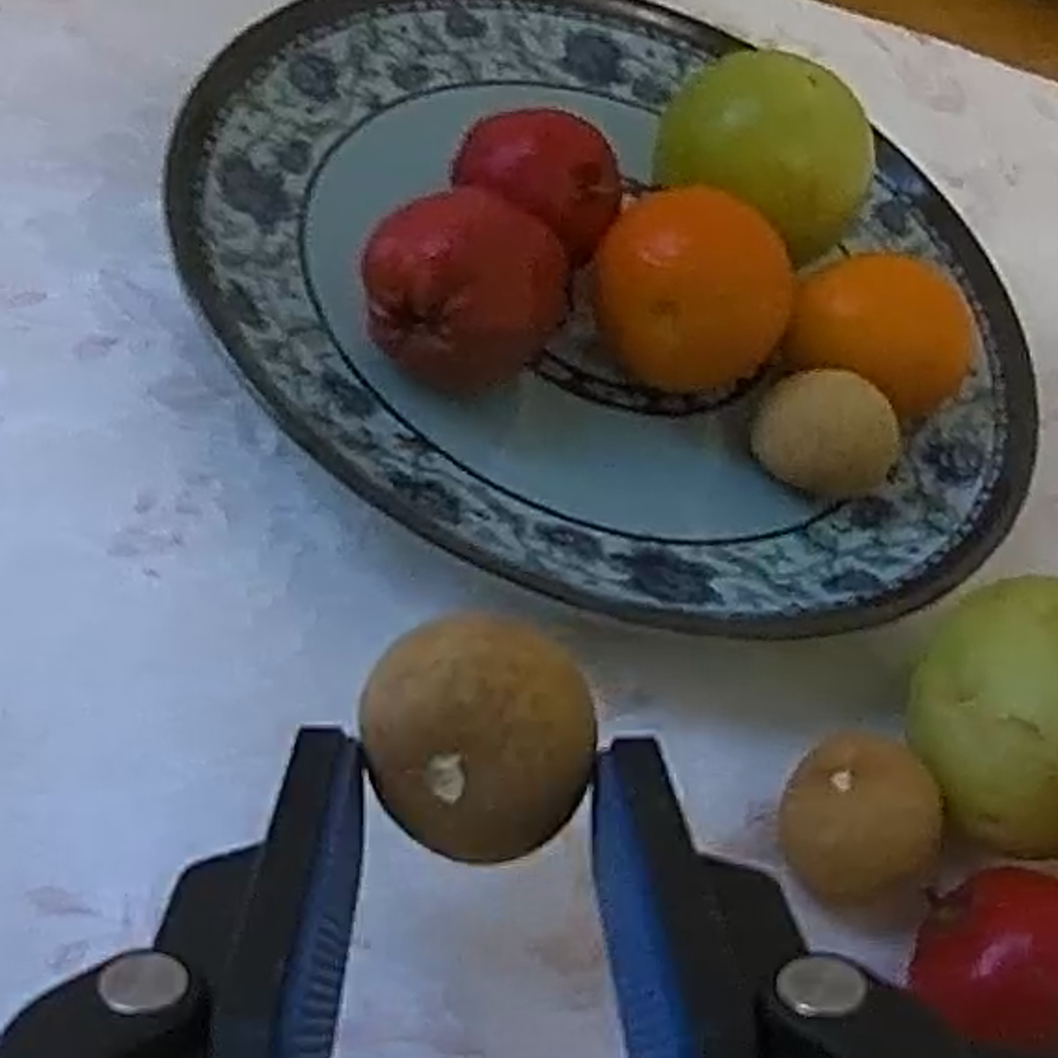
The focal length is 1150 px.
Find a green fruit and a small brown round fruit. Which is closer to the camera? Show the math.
Green fruit: pixel (766, 148), depth ≈ 20.3 cm
Small brown round fruit: pixel (481, 786), depth ≈ 11.4 cm
Depths: 11.4 < 20.3
Closer: small brown round fruit
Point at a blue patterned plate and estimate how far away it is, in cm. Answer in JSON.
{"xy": [626, 572], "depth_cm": 17.2}
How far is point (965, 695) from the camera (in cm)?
15.3
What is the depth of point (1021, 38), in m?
0.39
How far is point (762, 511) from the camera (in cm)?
19.2
